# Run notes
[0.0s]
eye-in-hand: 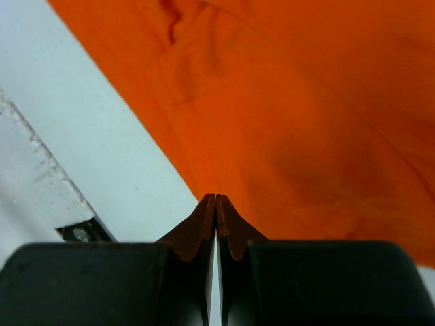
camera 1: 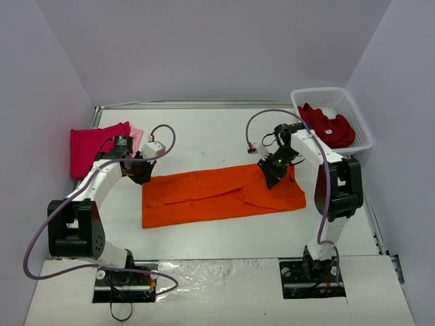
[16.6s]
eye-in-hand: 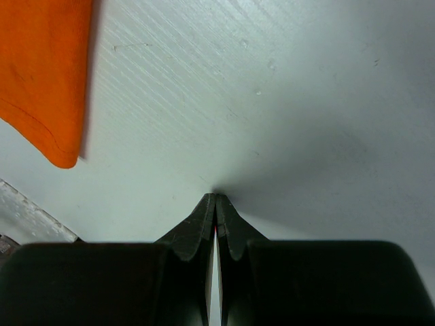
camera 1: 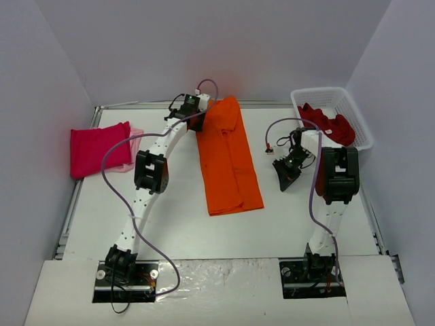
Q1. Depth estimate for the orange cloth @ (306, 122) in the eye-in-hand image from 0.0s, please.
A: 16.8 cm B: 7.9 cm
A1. A: 16.8 cm

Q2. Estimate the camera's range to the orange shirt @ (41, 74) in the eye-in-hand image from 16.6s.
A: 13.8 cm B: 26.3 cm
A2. A: 13.8 cm

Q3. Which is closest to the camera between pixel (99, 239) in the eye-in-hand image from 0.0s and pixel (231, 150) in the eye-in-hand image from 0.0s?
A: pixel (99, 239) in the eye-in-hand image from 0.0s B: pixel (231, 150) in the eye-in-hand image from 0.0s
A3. B: pixel (231, 150) in the eye-in-hand image from 0.0s

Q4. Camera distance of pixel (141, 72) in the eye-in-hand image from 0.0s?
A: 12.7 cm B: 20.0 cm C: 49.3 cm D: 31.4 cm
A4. B: 20.0 cm

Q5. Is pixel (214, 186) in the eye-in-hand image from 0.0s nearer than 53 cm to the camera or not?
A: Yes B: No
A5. A: Yes

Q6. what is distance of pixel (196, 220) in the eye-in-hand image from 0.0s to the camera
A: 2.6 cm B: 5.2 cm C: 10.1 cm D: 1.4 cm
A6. C: 10.1 cm

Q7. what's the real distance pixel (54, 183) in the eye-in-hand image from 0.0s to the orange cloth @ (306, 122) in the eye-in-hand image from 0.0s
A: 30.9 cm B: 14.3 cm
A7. A: 30.9 cm

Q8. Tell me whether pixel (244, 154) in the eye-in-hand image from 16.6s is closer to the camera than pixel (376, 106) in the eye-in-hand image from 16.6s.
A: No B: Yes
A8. A: No

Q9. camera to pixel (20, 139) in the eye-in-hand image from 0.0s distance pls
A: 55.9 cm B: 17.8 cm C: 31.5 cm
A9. C: 31.5 cm

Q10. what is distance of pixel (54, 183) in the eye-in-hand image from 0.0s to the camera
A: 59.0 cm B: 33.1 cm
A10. B: 33.1 cm

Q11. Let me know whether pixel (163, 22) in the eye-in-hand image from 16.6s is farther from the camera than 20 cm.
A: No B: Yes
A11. A: No

